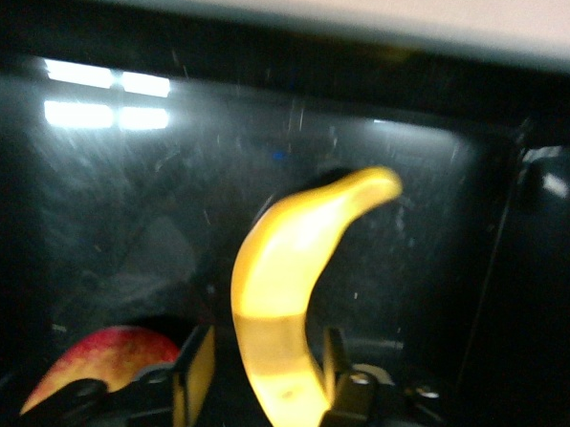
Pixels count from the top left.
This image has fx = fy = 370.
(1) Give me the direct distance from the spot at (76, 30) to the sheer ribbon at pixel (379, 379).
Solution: Sheer ribbon not visible.
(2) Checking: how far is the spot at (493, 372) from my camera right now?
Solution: ~0.194 m.
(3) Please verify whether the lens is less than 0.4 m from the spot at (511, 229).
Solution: Yes.
